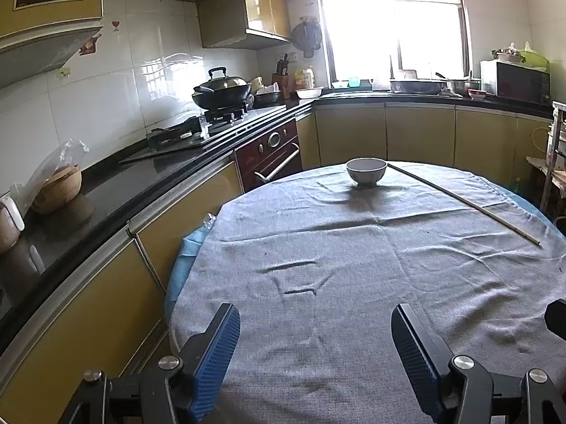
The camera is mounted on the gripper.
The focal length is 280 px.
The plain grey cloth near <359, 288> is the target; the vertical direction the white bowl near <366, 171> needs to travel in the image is down.
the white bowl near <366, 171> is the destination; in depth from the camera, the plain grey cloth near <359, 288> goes farther
